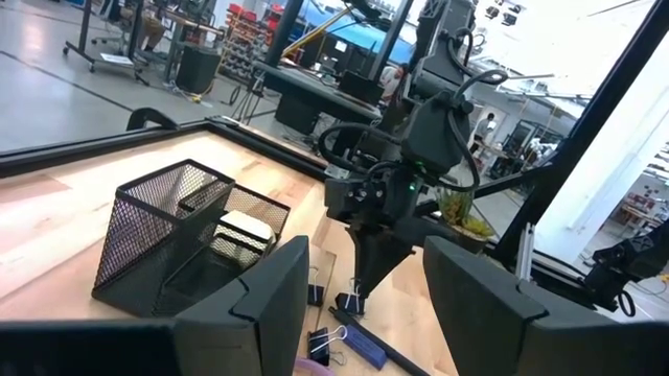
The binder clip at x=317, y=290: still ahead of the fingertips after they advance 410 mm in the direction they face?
No

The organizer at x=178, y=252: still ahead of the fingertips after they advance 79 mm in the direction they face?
Yes

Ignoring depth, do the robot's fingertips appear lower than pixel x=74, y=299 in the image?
No

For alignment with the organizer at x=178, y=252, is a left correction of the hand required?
Yes

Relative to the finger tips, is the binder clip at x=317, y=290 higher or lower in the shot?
Lower

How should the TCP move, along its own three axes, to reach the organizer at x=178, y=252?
146 mm left / 91 mm down / 155 mm forward

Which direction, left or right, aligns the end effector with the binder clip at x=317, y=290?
Left

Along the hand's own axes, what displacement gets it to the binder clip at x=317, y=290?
33 mm left / 174 mm down / 217 mm forward

